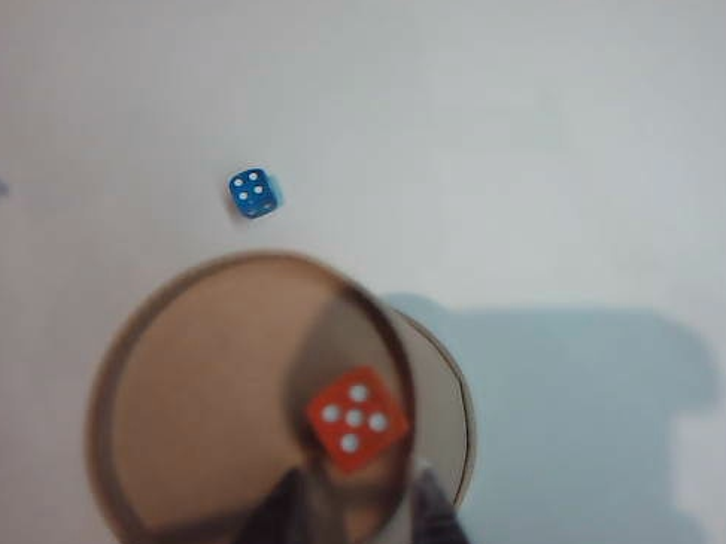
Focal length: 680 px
What is the depth of the orange die near <357, 419> relative to the blue die near <251, 188>, as seen from the camera: closer or farther?
closer
Tell me if the blue die near <251, 188> is up or down from the orange die near <357, 419> in this photo.
up
